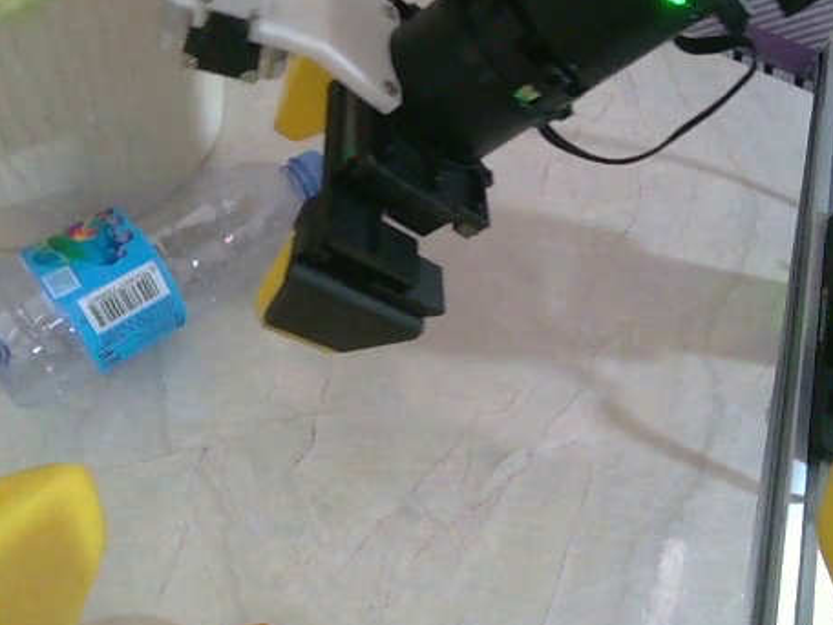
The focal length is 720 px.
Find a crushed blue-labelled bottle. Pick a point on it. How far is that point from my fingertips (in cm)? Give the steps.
Where the fingertips would meet: pixel (459, 502), depth ≈ 9.3 cm
Crushed blue-labelled bottle: pixel (55, 315), depth ≈ 32.9 cm
Ahead = object depth - fingertip depth = 32.9 - 9.3 = 23.6 cm
Right of the fingertips ≈ -18.5 cm
Down from the fingertips ≈ 0.4 cm
Total distance = √(ahead² + right² + down²) = √(23.6² + (-18.5)² + 0.4²) = 30.0 cm
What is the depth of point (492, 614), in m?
0.338
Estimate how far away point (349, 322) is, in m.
0.253
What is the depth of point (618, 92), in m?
0.568
